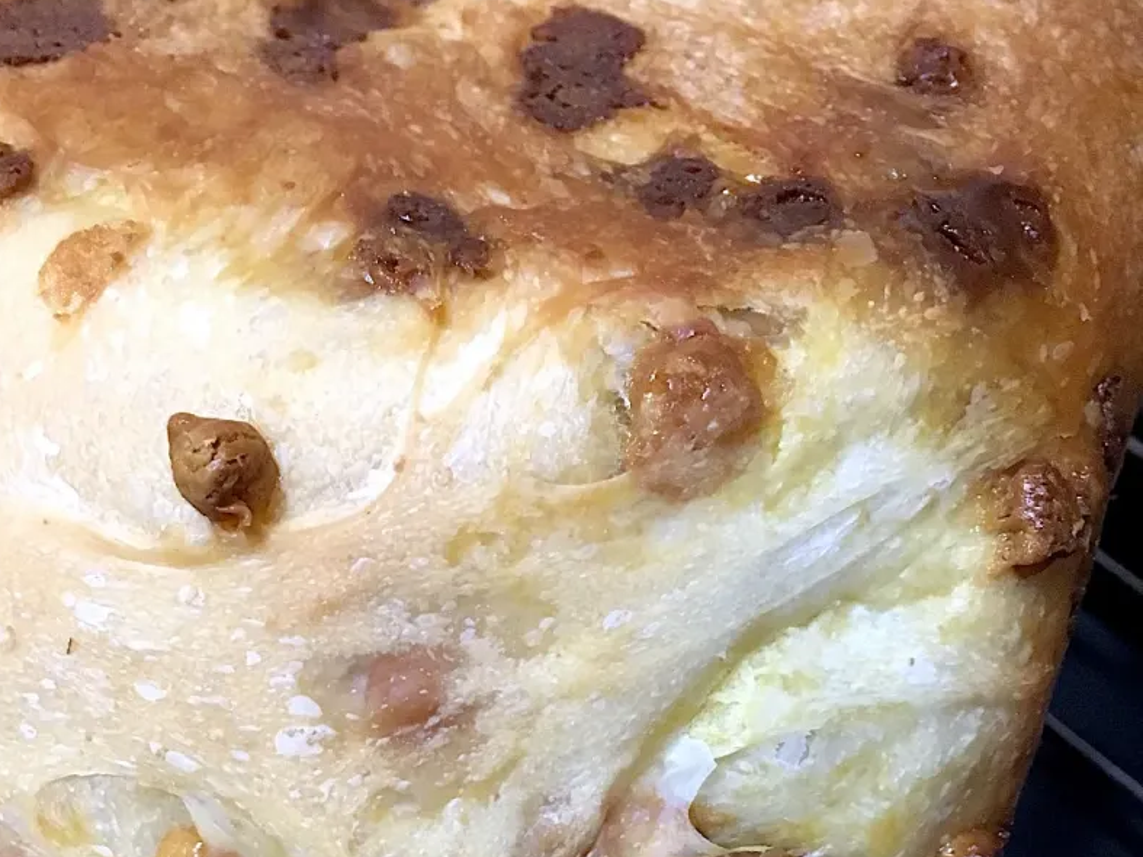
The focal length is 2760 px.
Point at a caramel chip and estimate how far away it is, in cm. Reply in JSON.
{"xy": [690, 411], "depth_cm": 21.5}
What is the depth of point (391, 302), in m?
0.221
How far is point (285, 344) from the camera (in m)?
0.222
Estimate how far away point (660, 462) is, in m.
0.217
